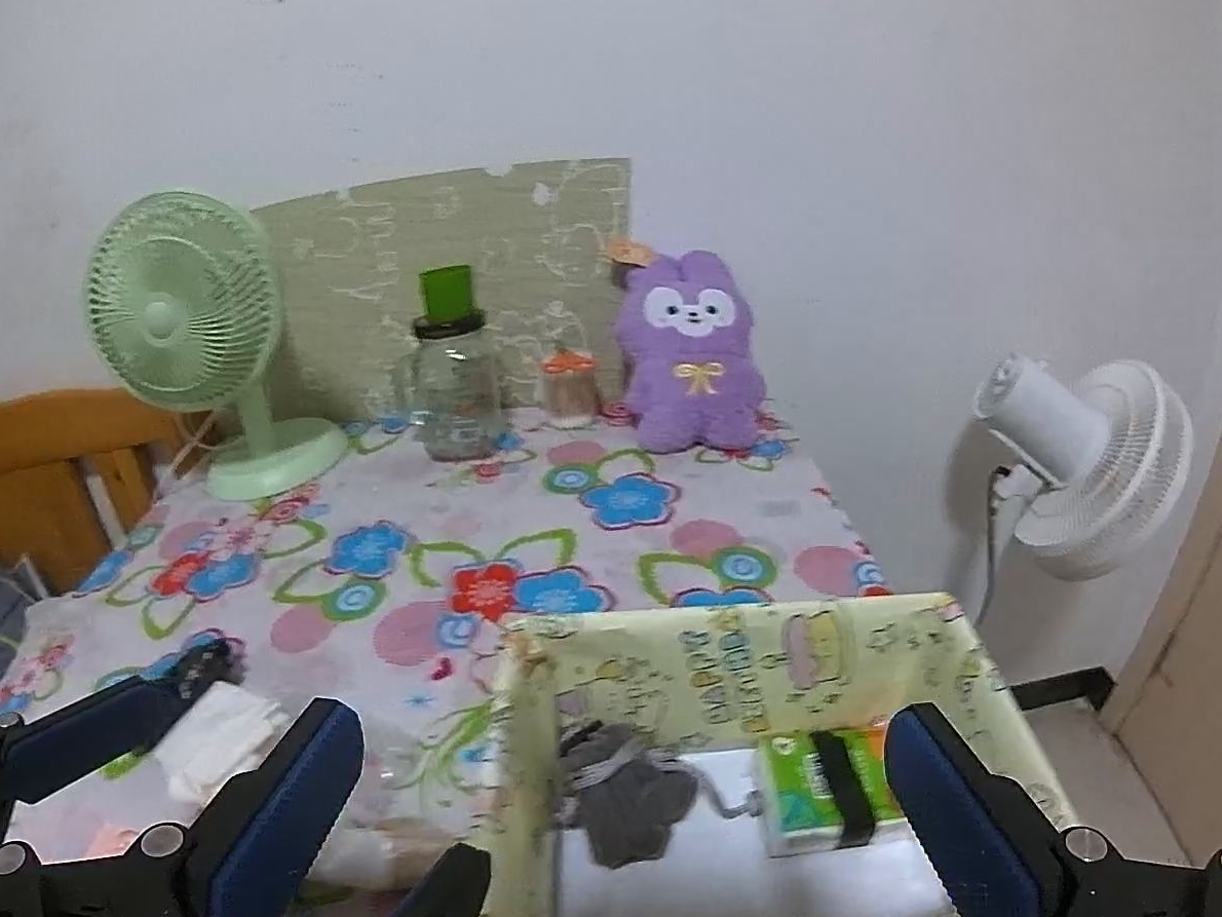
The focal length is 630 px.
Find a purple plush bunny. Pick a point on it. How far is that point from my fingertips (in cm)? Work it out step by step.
Where the fingertips would meet: pixel (627, 701), depth ≈ 12.9 cm
Purple plush bunny: pixel (693, 364), depth ≈ 58.0 cm
Forward = object depth - fingertip depth = 58.0 - 12.9 = 45.1 cm
Right of the fingertips ≈ 6.6 cm
Down from the fingertips ≈ -19.0 cm
Total distance = sqrt(forward^2 + right^2 + down^2) = sqrt(45.1^2 + 6.6^2 + (-19.0)^2) = 49.4 cm
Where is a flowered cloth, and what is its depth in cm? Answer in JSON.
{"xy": [463, 542], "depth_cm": 48.4}
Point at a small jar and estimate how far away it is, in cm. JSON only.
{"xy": [569, 389], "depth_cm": 63.9}
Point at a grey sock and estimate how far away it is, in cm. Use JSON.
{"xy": [627, 798], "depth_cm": 24.0}
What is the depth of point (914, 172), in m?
0.591
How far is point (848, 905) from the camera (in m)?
0.220
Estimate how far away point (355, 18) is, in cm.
47.0
